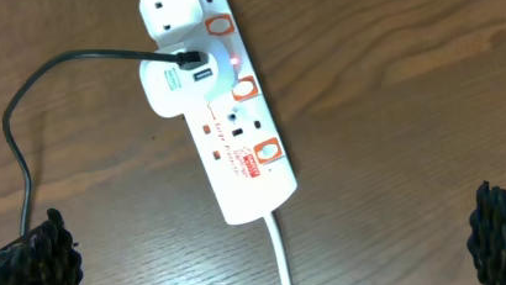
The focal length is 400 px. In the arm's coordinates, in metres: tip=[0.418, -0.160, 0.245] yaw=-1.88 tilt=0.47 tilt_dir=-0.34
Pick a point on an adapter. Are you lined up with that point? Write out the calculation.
Adapter: pixel (168, 86)
Going straight down, the gripper lands at: (257, 151)
Error right in the image: about -0.065 m
Error up in the image: about 0.050 m
Image right, in the arm's axes = (cos(yaw), sin(yaw)) = (cos(-1.88), sin(-1.88)) = (-0.304, -0.953)
Image up, in the arm's axes = (-sin(yaw), cos(yaw)) = (0.953, -0.304)
Move = error right * image right + error up * image up = -0.065 * (-0.304, -0.953) + 0.050 * (0.953, -0.304) = (0.067, 0.047) m
New position = tip + move = (0.418, -0.160) + (0.067, 0.047) = (0.485, -0.113) m
Length of the move = sqrt(0.067^2 + 0.047^2) = 0.082 m
Lined up (within 0.02 m)? 0.082 >= 0.02, so no
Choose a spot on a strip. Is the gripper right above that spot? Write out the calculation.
Strip: pixel (226, 126)
Going straight down, the gripper lands at: (257, 151)
Error right in the image: about -0.025 m
Error up in the image: about 0.020 m
Image right, in the arm's axes = (cos(yaw), sin(yaw)) = (cos(-1.88), sin(-1.88)) = (-0.304, -0.953)
Image up, in the arm's axes = (-sin(yaw), cos(yaw)) = (0.953, -0.304)
Move = error right * image right + error up * image up = -0.025 * (-0.304, -0.953) + 0.020 * (0.953, -0.304) = (0.027, 0.018) m
New position = tip + move = (0.418, -0.160) + (0.027, 0.018) = (0.445, -0.142) m
Length of the move = sqrt(0.027^2 + 0.018^2) = 0.032 m
Lined up (within 0.02 m)? 0.032 >= 0.02, so no
